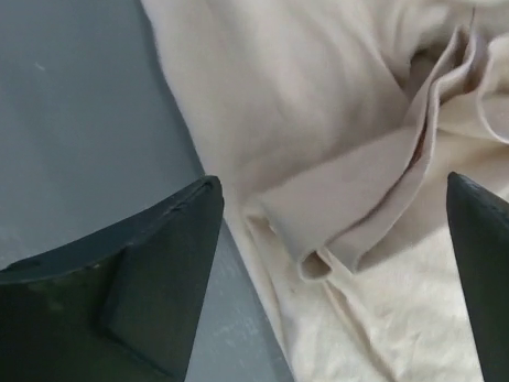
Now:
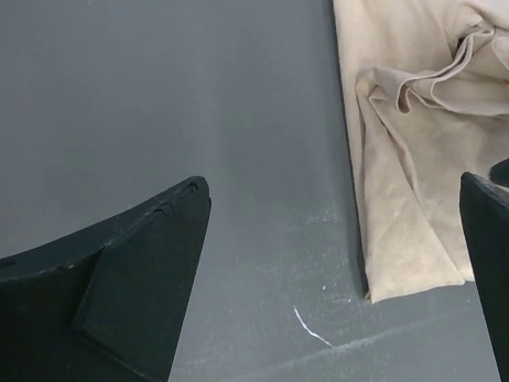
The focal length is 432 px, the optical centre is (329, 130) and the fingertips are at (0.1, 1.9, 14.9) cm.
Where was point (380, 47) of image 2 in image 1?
[269, 125]
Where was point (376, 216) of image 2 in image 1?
out of view
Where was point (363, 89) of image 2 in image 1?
[254, 216]
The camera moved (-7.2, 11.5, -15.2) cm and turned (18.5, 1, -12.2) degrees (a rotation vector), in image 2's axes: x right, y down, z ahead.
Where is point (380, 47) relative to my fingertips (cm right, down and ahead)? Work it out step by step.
Match in image 1: (269, 125)
Lens distortion: small
Corrected for the turn = (269, 125) rotated by (-18.5, -1, 12.2) degrees = (246, 254)
Parallax in y = 254 − 47 = 207 px
Pixels from centre = 254 − 130 = 124 px
Depth = (focal length × move down − pixels from centre × move ahead) ÷ parallax = (432 × 11.5 − 124 × (-15.2)) ÷ 207 = (4968 − (-1884.8)) ÷ 207 = 6852.8 ÷ 207 = 33.1 cm
Right of the camera = (x − centre x) × depth ÷ focal length = (380 − 329) × 33.1 ÷ 432 = 3.9 cm
Down from the camera = (y − centre y) × depth ÷ focal length = (47 − 130) × 33.1 ÷ 432 = -6.4 cm
From the fingertips = (right, down, depth) − fingertips = (3.9, -6.4, 33.1) − (0.1, 1.9, 14.9) = (3.8, -8.3, 18.2) cm
Between the fingers? no
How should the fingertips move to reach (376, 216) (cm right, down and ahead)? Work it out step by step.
Match in image 1: out of view, so can't triangulate
Estimated depth ≈ 29.3 cm
Right of the camera = (x − centre x) × depth ÷ focal length = (376 − 329) × 29.3 ÷ 432 = 3.2 cm
Down from the camera = (y − centre y) × depth ÷ focal length = (216 − 130) × 29.3 ÷ 432 = 5.8 cm
From the fingertips = (right, down, depth) − fingertips = (3.2, 5.8, 29.3) − (0.1, 1.9, 14.9) = (3.1, 3.9, 14.4) cm
Between the fingers? no
